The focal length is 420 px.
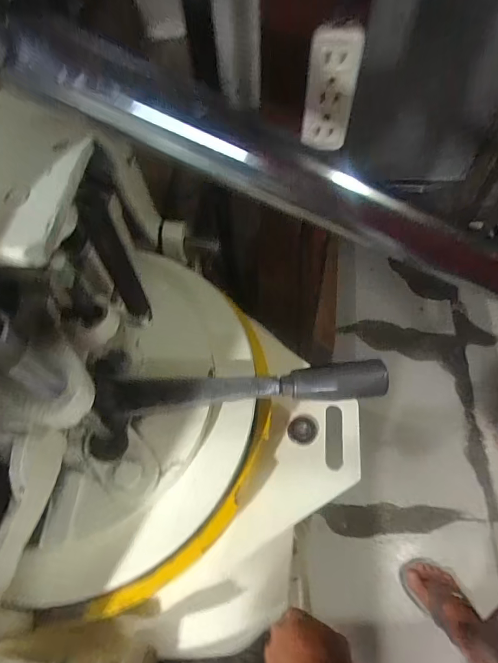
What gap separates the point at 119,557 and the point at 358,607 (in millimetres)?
978

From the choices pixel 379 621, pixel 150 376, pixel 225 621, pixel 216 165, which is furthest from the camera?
pixel 379 621

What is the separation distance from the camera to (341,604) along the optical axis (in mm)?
1083

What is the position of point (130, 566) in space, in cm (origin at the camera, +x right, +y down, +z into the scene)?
(-10.2, 20.1, 35.9)

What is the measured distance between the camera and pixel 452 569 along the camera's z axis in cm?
111.5

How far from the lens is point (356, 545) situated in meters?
1.147

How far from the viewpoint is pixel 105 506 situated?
365mm

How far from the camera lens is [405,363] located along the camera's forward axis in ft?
4.642

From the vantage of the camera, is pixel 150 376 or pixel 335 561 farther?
pixel 335 561

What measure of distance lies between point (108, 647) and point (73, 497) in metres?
0.183

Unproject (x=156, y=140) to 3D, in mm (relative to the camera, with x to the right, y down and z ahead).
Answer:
(-36, -74, 163)

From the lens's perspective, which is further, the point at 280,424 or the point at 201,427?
the point at 280,424

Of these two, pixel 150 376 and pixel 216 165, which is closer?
pixel 216 165

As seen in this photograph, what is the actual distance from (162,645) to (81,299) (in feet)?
1.276

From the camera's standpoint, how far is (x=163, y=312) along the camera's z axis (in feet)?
1.487

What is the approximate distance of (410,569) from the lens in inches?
42.64

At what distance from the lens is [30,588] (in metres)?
0.342

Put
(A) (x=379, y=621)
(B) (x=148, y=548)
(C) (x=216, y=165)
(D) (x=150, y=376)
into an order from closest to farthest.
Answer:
1. (C) (x=216, y=165)
2. (B) (x=148, y=548)
3. (D) (x=150, y=376)
4. (A) (x=379, y=621)

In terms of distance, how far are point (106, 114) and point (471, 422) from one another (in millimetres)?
1412

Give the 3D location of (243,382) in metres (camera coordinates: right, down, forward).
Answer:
(-0.005, 0.049, 0.402)

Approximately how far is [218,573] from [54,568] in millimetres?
186

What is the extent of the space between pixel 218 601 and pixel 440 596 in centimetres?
82.7

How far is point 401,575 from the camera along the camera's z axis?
1.089 metres
